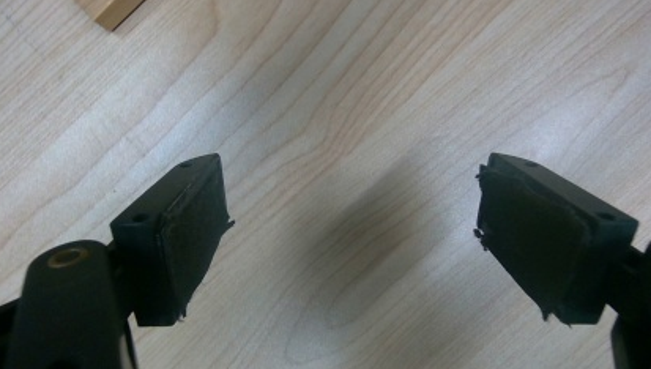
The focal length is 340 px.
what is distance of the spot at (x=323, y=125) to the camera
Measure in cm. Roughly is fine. 14 centimeters
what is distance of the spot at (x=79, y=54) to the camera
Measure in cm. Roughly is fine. 14 centimeters
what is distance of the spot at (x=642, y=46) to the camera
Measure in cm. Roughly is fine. 13 centimeters
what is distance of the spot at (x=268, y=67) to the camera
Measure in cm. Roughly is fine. 14 centimeters
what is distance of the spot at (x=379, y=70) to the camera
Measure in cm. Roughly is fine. 14 centimeters
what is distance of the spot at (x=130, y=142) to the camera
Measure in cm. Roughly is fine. 14 centimeters
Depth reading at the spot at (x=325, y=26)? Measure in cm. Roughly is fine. 14 centimeters
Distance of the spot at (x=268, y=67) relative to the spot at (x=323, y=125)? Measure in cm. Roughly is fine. 3 centimeters
